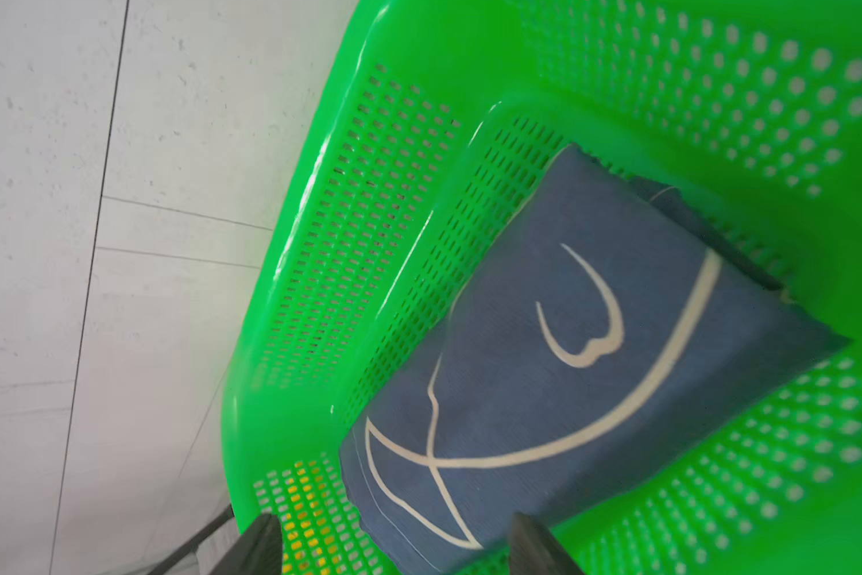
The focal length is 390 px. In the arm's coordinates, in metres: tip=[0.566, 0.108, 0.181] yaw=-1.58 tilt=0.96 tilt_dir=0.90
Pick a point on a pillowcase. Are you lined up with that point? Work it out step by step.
Pillowcase: at (574, 376)
Spot straight below the gripper: (586, 443)
Offset right in the image ~ -0.002 m
Offset up in the image ~ 0.027 m
Image right, in the arm's axes = (cos(yaw), sin(yaw)) = (cos(-1.58), sin(-1.58)) = (-0.009, -1.000)
Image up, in the arm's axes = (-sin(yaw), cos(yaw)) = (1.000, -0.009)
Move = offset right * image right + offset up * image up = -0.002 * (-0.009, -1.000) + 0.027 * (1.000, -0.009) = (0.027, 0.002) m
New position = tip + move = (0.566, 0.108) + (0.027, 0.002) = (0.593, 0.110) m
Length of the move = sqrt(0.027**2 + 0.002**2) = 0.027 m
Lined up (within 0.02 m)? 0.027 >= 0.02, so no
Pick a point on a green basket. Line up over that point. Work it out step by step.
Green basket: at (635, 35)
Spot straight below the gripper: (586, 443)
Offset right in the image ~ 0.029 m
Offset up in the image ~ 0.147 m
Image right, in the arm's axes = (cos(yaw), sin(yaw)) = (cos(-1.58), sin(-1.58)) = (-0.009, -1.000)
Image up, in the arm's axes = (-sin(yaw), cos(yaw)) = (1.000, -0.009)
Move = offset right * image right + offset up * image up = 0.029 * (-0.009, -1.000) + 0.147 * (1.000, -0.009) = (0.147, -0.030) m
New position = tip + move = (0.566, 0.108) + (0.147, -0.030) = (0.713, 0.078) m
Length of the move = sqrt(0.147**2 + (-0.030)**2) = 0.150 m
Lined up to begin with (within 0.02 m)? 0.150 >= 0.02, so no
